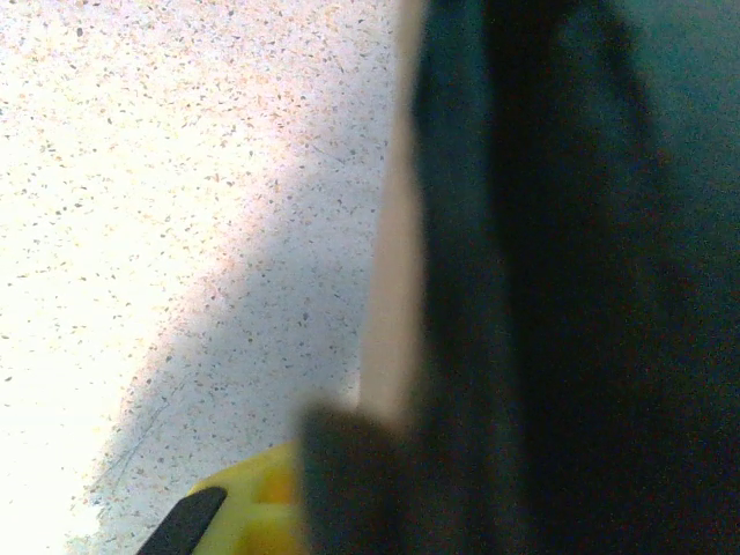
Q1. Find the depth of the surface at (399, 54).
A1. 34.0 cm.

Q2. depth from camera for the surface at (352, 269)
A2. 33.1 cm.

Q3. How much distance separates the camera from the surface at (164, 316)?
A3. 29.7 cm.

